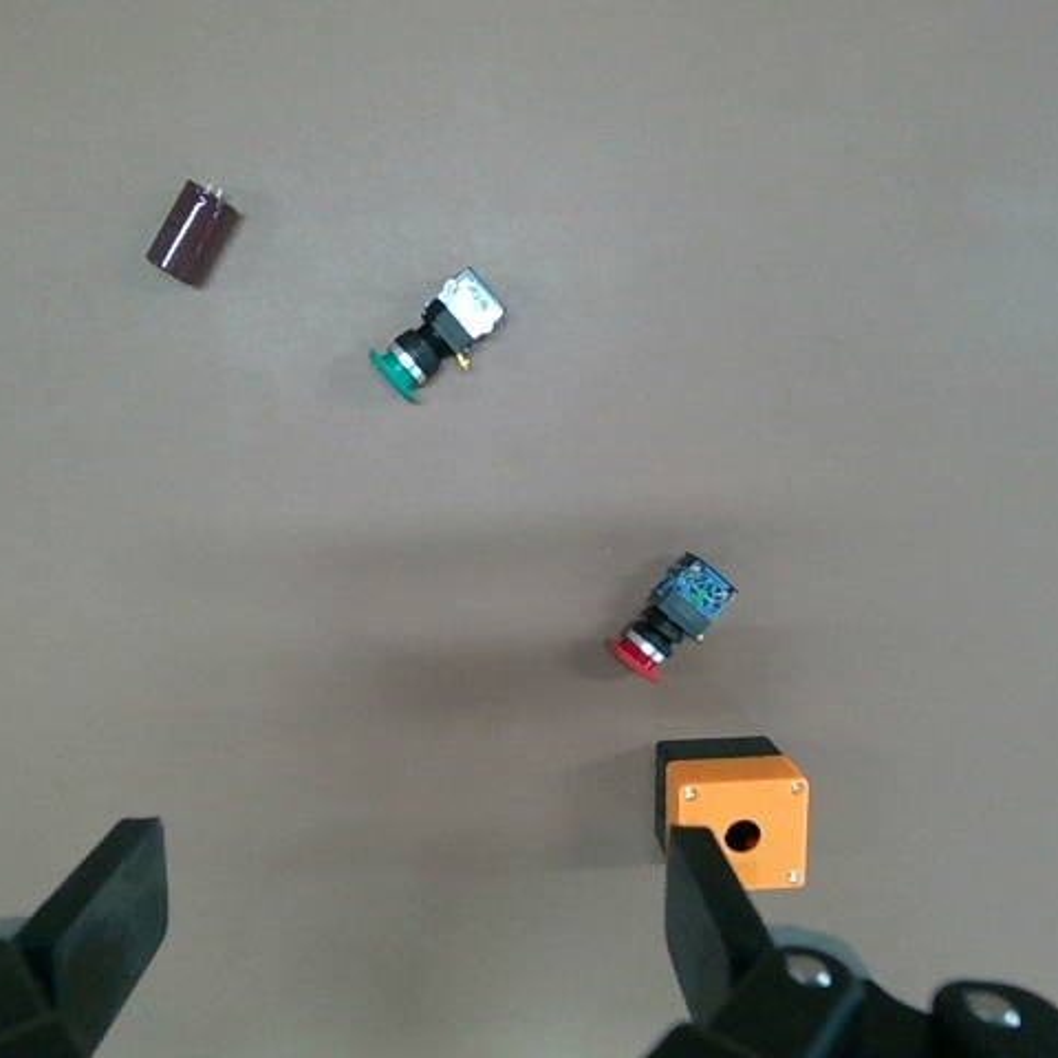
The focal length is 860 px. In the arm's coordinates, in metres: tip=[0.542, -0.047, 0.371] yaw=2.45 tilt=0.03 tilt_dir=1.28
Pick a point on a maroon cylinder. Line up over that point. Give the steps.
Maroon cylinder: at (192, 236)
Spot straight below the gripper: (450, 544)
Error right in the picture ~ -0.141 m
Error up in the picture ~ 0.182 m
Picture right, in the arm's axes = (cos(yaw), sin(yaw)) = (cos(2.45), sin(2.45)) = (-0.770, 0.638)
Picture up, in the arm's axes = (-sin(yaw), cos(yaw)) = (-0.638, -0.770)
Move = error right * picture right + error up * picture up = -0.141 * (-0.770, 0.638) + 0.182 * (-0.638, -0.770) = (-0.008, -0.230) m
New position = tip + move = (0.542, -0.047) + (-0.008, -0.230) = (0.534, -0.277) m
Distance to move = sqrt((-0.008)**2 + (-0.230)**2) = 0.230 m
Lined up to begin with (within 0.02 m)? 0.230 >= 0.02, so no
